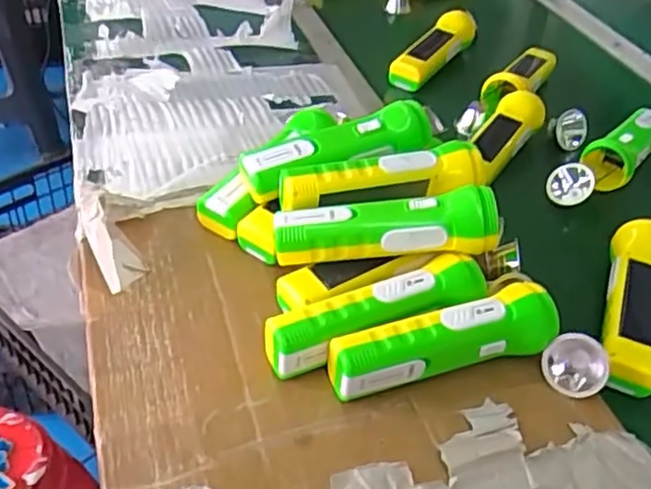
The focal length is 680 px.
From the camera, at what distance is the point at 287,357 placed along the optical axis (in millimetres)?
437

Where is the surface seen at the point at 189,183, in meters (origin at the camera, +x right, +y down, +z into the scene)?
(-0.115, -0.052, 0.582)

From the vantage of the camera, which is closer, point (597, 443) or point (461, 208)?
point (597, 443)

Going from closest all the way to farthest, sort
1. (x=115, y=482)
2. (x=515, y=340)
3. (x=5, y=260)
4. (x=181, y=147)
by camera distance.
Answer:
1. (x=115, y=482)
2. (x=515, y=340)
3. (x=181, y=147)
4. (x=5, y=260)

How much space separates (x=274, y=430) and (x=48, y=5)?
1577 mm

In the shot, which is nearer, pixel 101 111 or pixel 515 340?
pixel 515 340

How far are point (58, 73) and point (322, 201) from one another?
1.338m

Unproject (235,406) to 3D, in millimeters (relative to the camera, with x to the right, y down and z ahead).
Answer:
(-58, 104, 438)

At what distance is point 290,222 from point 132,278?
0.130 metres

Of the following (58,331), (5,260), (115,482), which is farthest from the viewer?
(5,260)

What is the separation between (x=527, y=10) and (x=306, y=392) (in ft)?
2.230

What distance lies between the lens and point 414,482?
15.90 inches

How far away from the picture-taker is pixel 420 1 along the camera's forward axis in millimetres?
874

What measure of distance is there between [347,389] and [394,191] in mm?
158

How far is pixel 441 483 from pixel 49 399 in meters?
0.864

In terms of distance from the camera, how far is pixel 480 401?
1.471 feet

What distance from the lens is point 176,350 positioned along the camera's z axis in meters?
0.472

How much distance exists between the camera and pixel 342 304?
1.489 feet

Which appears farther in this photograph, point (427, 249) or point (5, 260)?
point (5, 260)

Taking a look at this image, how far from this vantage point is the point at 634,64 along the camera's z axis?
0.780 m

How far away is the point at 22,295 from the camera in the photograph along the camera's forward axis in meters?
1.280

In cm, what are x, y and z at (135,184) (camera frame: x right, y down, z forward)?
(-16.3, -5.1, 58.7)

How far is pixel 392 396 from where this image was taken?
17.72 inches
